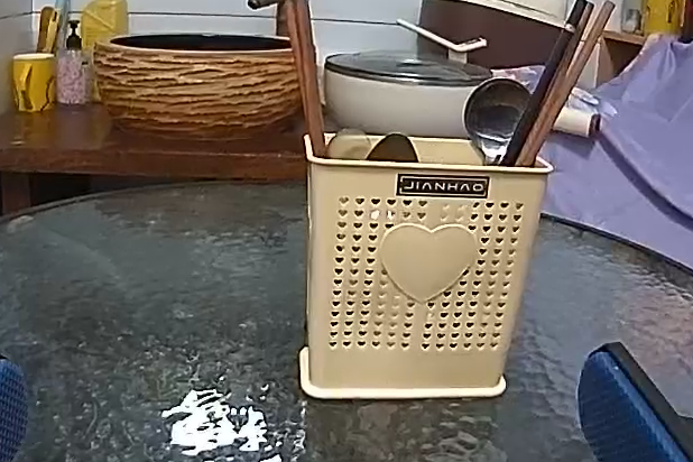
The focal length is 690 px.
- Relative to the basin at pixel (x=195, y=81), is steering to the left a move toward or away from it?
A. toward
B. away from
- A
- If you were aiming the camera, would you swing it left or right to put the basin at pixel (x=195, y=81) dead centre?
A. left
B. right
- A
